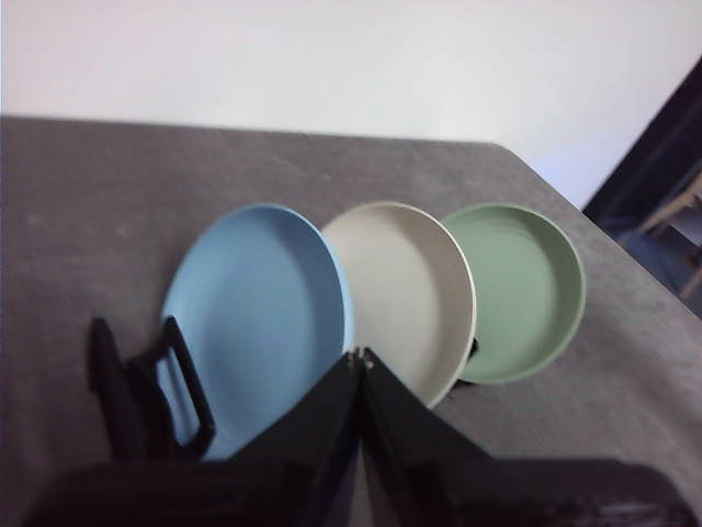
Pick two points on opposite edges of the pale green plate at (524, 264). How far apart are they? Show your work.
True span ≈ 18.5 cm
Edges: (509, 204), (528, 375)
Apparent span = √((528 − 509)² + (375 − 204)²) = 172 px
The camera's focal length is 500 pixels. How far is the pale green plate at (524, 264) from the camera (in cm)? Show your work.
Depth = focal length × true span / apparent span = 500 × 18.5 / 172 = 53.8 cm
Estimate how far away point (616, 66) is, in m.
1.187
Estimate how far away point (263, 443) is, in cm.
8.5
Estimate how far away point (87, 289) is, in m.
0.478
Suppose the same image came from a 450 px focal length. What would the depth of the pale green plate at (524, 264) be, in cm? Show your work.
Depth = focal length × true span / apparent span = 450 × 18.5 / 172 = 48.4 cm
